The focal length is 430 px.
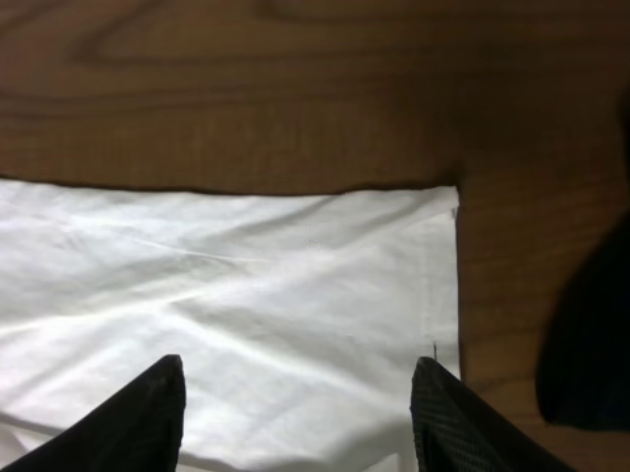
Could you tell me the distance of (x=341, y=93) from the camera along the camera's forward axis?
260 millimetres

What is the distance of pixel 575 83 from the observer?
0.237 m

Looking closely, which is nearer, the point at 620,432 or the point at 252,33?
the point at 620,432

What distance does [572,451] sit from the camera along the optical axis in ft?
0.744

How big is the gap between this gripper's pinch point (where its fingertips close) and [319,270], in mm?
161

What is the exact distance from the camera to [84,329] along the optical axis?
28.0 cm

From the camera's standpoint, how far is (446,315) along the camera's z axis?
0.242 meters

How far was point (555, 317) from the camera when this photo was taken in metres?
0.232

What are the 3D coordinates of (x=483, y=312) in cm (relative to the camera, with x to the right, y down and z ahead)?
(9.3, 4.2, 23.9)

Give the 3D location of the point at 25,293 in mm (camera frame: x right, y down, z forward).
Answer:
(-204, 40, 290)

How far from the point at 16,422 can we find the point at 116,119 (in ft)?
0.725

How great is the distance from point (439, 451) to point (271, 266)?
18.7cm

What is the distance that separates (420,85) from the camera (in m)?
0.252

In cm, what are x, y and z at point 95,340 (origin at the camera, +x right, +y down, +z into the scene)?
(-14.7, 7.0, 27.8)

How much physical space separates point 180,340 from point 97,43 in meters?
0.215

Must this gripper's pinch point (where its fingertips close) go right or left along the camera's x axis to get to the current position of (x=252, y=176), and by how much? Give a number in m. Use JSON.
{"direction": "left", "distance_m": 0.036}

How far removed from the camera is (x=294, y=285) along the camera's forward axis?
0.845 feet

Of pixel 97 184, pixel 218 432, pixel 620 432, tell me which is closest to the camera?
pixel 620 432

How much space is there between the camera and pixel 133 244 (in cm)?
27.8

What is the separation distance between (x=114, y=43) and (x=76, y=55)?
31 millimetres

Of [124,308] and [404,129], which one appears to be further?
[124,308]

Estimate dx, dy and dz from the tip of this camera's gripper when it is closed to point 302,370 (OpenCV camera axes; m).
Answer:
(-0.004, 0.046, 0.159)

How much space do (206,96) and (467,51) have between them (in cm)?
16.2

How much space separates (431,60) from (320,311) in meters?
0.161

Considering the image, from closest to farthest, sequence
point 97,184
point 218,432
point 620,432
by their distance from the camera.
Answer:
point 620,432 → point 218,432 → point 97,184

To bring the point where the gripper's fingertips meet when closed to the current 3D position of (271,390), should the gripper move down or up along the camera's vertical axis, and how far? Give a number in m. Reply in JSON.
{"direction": "down", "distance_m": 0.059}
